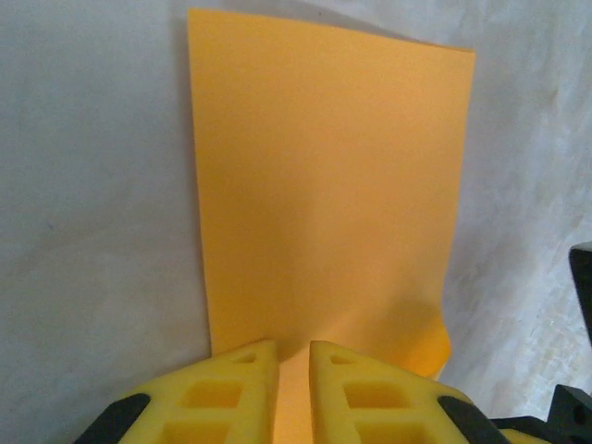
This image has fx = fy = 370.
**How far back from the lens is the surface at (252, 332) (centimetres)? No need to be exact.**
9

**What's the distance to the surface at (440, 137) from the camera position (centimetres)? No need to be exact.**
11

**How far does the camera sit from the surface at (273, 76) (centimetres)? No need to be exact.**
7

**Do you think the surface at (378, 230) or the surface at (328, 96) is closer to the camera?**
surface at (328, 96)

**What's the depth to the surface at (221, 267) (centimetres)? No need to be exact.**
8

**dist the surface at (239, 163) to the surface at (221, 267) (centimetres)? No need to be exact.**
2

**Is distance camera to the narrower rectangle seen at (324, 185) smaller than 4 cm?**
no

